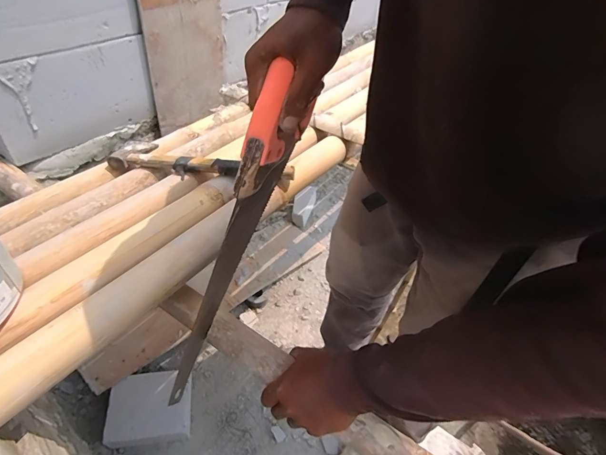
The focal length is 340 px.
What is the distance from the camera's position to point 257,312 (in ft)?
3.737

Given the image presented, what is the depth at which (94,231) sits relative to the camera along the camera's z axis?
0.459 meters

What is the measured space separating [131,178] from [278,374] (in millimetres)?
397

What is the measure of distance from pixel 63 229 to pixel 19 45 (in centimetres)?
37.5

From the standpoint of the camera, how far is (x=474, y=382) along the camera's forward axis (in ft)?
0.899

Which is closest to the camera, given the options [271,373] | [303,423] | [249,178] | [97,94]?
[249,178]

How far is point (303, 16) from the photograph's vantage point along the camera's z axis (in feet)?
1.026

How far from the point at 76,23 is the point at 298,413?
78.7 cm

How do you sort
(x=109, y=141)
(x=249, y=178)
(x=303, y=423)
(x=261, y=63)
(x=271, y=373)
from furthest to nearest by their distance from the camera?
(x=109, y=141), (x=271, y=373), (x=303, y=423), (x=249, y=178), (x=261, y=63)

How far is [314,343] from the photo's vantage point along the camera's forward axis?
3.579 feet

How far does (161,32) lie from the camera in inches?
30.17

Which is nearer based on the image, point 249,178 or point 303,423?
point 249,178

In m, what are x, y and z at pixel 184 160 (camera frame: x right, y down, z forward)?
(-0.204, -0.114, 0.566)

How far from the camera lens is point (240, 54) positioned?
101.4 cm

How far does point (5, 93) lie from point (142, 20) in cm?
32.2

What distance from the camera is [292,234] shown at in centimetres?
137.7

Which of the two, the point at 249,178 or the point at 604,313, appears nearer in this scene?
the point at 604,313

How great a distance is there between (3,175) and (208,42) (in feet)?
1.911

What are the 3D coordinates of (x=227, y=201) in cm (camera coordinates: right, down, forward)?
(-12.8, -4.3, 55.5)

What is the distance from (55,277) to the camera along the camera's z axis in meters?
0.399

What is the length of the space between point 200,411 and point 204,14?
1038mm

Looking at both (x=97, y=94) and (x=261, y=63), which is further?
(x=97, y=94)

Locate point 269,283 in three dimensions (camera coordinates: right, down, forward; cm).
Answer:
(-11.9, 19.2, 116.5)
